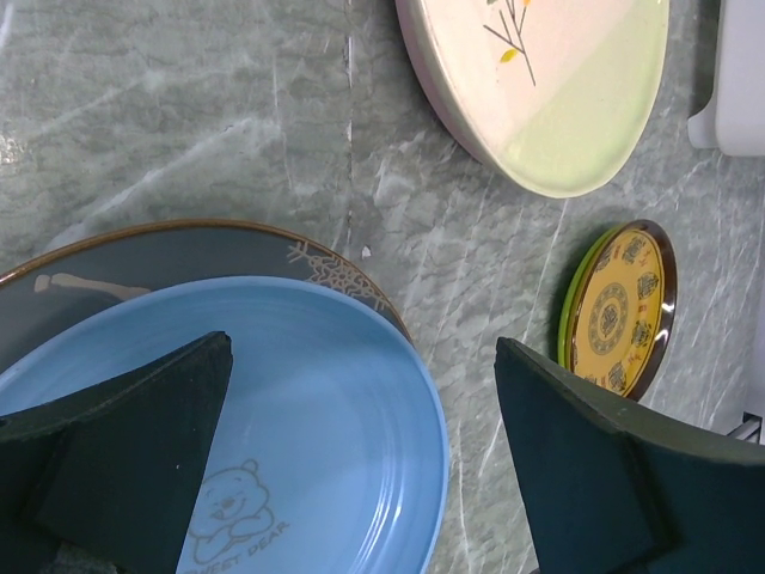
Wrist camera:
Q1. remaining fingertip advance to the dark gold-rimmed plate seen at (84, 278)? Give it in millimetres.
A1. 12 mm.

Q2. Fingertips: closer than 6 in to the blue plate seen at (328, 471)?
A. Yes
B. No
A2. A

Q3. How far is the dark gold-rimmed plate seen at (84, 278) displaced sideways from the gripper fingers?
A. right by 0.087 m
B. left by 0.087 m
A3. B

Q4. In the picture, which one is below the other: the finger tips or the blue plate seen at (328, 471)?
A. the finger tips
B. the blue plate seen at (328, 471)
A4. B

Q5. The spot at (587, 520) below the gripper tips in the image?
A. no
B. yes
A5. B

